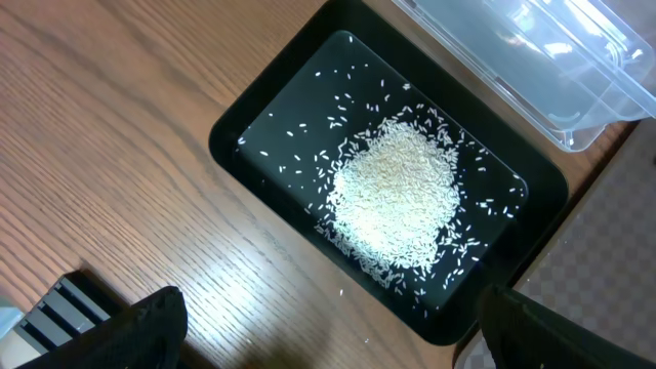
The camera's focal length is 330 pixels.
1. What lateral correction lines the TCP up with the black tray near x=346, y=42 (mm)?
16 to the right
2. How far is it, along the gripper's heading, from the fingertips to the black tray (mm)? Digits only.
281
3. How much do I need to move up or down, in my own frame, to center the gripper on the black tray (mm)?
55 up
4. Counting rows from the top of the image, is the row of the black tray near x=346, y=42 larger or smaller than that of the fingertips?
smaller
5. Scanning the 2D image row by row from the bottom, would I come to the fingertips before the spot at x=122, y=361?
no
